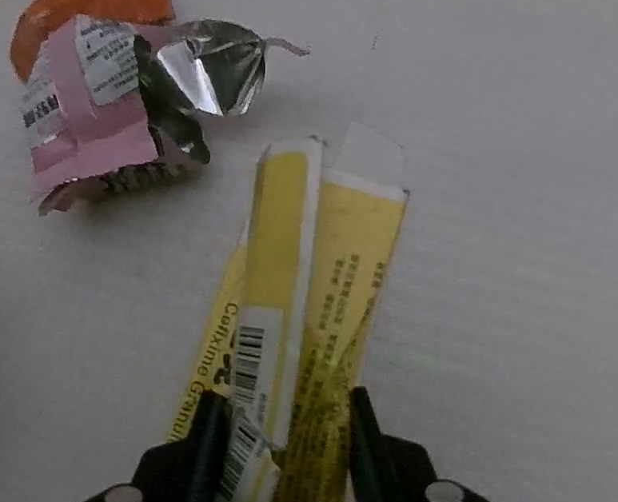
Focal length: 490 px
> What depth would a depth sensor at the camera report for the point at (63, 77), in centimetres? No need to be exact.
19
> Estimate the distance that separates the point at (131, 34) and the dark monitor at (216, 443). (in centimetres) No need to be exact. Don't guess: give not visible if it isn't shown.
not visible
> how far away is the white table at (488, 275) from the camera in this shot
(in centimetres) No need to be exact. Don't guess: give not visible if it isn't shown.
21
